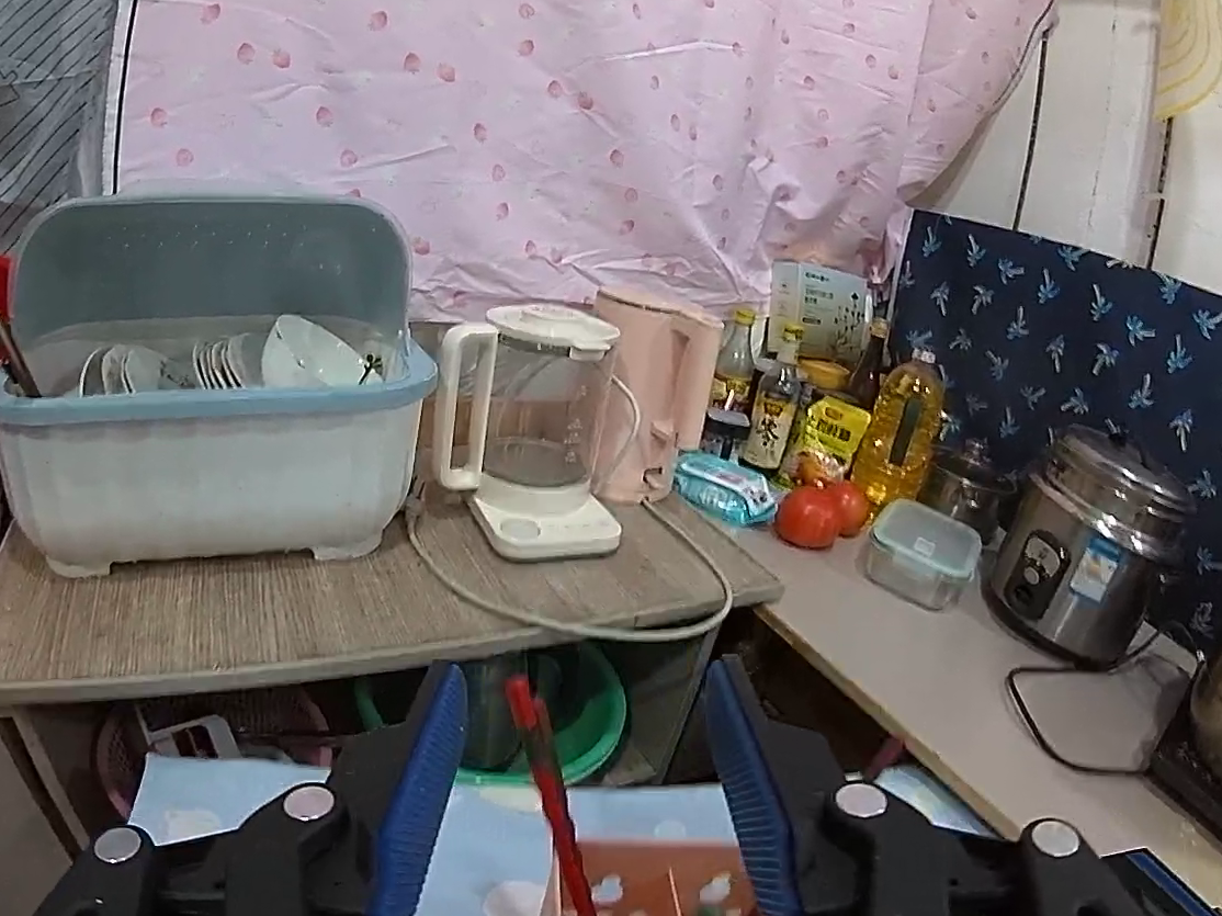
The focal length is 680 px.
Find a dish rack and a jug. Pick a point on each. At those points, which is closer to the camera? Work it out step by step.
Dish rack: pixel (163, 474), depth ≈ 45.9 cm
Jug: pixel (541, 380), depth ≈ 65.8 cm
Compare the depths: 45.9 < 65.8
Answer: dish rack
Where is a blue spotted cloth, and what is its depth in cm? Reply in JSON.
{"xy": [1048, 336], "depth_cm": 91.2}
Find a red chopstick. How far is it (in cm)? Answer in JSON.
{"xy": [529, 712], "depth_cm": 26.8}
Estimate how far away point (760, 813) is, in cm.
8.6
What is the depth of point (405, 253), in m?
0.596
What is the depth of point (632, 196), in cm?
84.8
